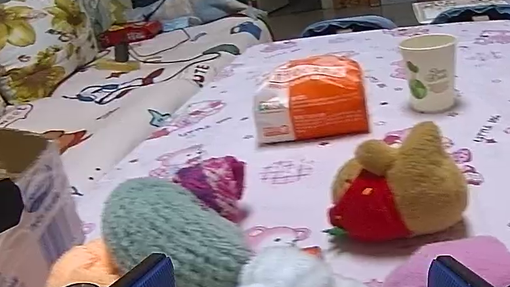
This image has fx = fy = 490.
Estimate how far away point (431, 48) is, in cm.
46.3
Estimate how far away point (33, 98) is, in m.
1.225
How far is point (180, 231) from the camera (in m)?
0.227
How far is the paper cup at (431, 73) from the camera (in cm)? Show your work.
Actual size ≈ 5.1 cm
Edges: (406, 74), (455, 73)
Size in pixels = √((455 − 406)² + (74 − 73)²) = 49 px
Depth = focal length × actual size ÷ size in pixels = 490 × 5.1 ÷ 49 = 51.0 cm
